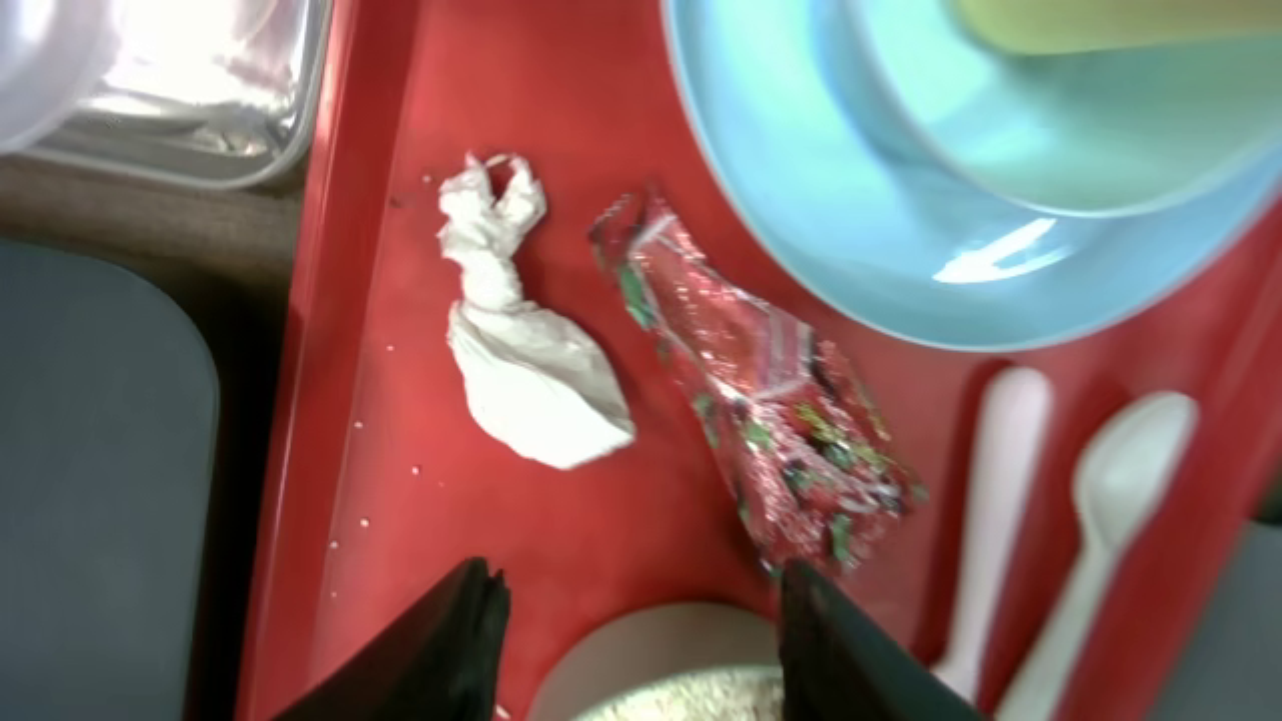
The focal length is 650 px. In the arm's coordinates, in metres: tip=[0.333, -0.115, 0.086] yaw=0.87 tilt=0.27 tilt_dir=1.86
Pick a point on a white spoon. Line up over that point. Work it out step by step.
White spoon: pixel (1136, 447)
Going straight down, the gripper lands at: (597, 441)
Gap right in the picture ≈ 0.177 m
Gap up in the picture ≈ -0.019 m
Picture right, in the arm's axes = (cos(yaw), sin(yaw)) = (cos(0.87), sin(0.87)) = (0.645, 0.764)
Picture up, in the arm's axes = (-sin(yaw), cos(yaw)) = (-0.764, 0.645)
Move = gap right · picture right + gap up · picture up = 0.177 · (0.645, 0.764) + (-0.019) · (-0.764, 0.645) = (0.129, 0.123) m
Goal = tip + move = (0.333, -0.115) + (0.129, 0.123) = (0.462, 0.008) m
Length of the move = √(0.129² + 0.123²) = 0.178 m
Already lined up (within 0.02 m)? 0.178 ≥ 0.02, so no
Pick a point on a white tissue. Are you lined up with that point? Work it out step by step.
White tissue: pixel (545, 397)
Going straight down, the gripper lands at: (597, 441)
Gap right in the picture ≈ -0.013 m
Gap up in the picture ≈ 0.010 m
Picture right, in the arm's axes = (cos(yaw), sin(yaw)) = (cos(0.87), sin(0.87)) = (0.645, 0.764)
Picture up, in the arm's axes = (-sin(yaw), cos(yaw)) = (-0.764, 0.645)
Move = gap right · picture right + gap up · picture up = -0.013 · (0.645, 0.764) + 0.010 · (-0.764, 0.645) = (-0.016, -0.003) m
Goal = tip + move = (0.333, -0.115) + (-0.016, -0.003) = (0.317, -0.118) m
Length of the move = √((-0.016)² + (-0.003)²) = 0.016 m
Lined up (within 0.02 m)? 0.016 < 0.02, so yes
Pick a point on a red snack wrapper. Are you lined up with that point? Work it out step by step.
Red snack wrapper: pixel (826, 489)
Going straight down, the gripper lands at: (597, 441)
Gap right in the picture ≈ 0.072 m
Gap up in the picture ≈ -0.030 m
Picture right, in the arm's axes = (cos(yaw), sin(yaw)) = (cos(0.87), sin(0.87)) = (0.645, 0.764)
Picture up, in the arm's axes = (-sin(yaw), cos(yaw)) = (-0.764, 0.645)
Move = gap right · picture right + gap up · picture up = 0.072 · (0.645, 0.764) + (-0.030) · (-0.764, 0.645) = (0.069, 0.036) m
Goal = tip + move = (0.333, -0.115) + (0.069, 0.036) = (0.402, -0.079) m
Length of the move = √(0.069² + 0.036²) = 0.078 m
Lined up (within 0.02 m)? 0.078 ≥ 0.02, so no
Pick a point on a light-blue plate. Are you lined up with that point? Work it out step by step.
Light-blue plate: pixel (964, 271)
Going straight down, the gripper lands at: (597, 441)
Gap right in the picture ≈ 0.108 m
Gap up in the picture ≈ 0.038 m
Picture right, in the arm's axes = (cos(yaw), sin(yaw)) = (cos(0.87), sin(0.87)) = (0.645, 0.764)
Picture up, in the arm's axes = (-sin(yaw), cos(yaw)) = (-0.764, 0.645)
Move = gap right · picture right + gap up · picture up = 0.108 · (0.645, 0.764) + 0.038 · (-0.764, 0.645) = (0.041, 0.107) m
Goal = tip + move = (0.333, -0.115) + (0.041, 0.107) = (0.374, -0.008) m
Length of the move = √(0.041² + 0.107²) = 0.115 m
Lined up (within 0.02 m)? 0.115 ≥ 0.02, so no
